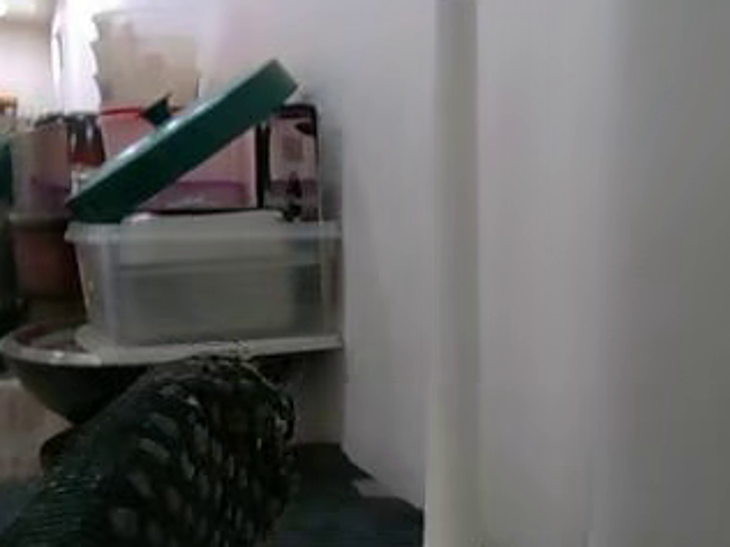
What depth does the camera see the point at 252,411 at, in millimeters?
92
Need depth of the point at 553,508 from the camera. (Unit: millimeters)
595
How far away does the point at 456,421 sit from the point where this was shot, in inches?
20.2
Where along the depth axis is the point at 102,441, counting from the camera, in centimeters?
7.9
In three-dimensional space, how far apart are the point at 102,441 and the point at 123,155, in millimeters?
995
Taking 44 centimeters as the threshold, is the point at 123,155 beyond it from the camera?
Yep
